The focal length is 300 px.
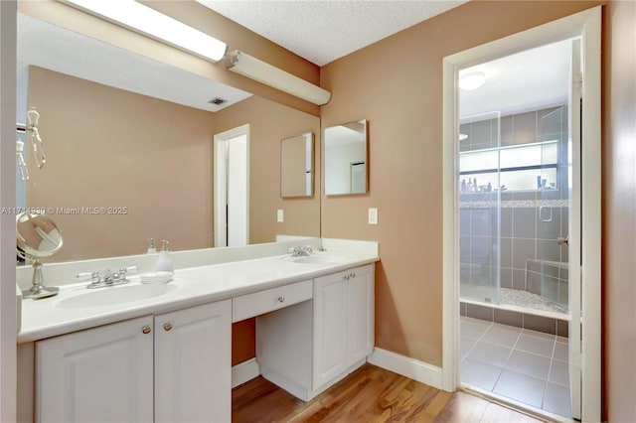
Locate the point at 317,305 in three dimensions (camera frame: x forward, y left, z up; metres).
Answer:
(1.72, 0.00, -0.55)

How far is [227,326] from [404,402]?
1187mm

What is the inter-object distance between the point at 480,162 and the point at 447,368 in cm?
268

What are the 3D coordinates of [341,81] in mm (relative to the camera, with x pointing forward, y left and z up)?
(2438, -192, 1065)

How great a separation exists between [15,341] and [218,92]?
153 centimetres

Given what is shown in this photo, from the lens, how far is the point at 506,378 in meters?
1.99

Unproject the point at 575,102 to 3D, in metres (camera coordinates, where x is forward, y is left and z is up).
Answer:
(1.57, -1.37, 0.58)

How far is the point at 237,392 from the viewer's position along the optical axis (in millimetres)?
1842

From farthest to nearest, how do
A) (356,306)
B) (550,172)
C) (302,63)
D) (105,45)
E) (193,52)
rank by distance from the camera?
(550,172)
(302,63)
(356,306)
(193,52)
(105,45)

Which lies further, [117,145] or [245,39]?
[245,39]

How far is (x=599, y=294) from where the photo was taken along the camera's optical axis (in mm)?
1388

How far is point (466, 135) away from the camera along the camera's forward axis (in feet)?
12.3

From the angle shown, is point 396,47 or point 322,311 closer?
point 322,311

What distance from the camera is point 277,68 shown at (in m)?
2.20

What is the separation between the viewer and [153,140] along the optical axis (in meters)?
1.60

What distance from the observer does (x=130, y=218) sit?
1.51 meters

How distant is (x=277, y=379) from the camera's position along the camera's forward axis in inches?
75.3

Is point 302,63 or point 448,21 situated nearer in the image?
point 448,21

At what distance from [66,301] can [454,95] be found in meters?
2.23

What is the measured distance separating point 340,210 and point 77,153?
1.70m

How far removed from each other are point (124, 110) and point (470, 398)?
251 cm

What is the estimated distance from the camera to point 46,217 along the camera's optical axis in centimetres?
126

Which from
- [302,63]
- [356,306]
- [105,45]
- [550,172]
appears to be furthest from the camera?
[550,172]
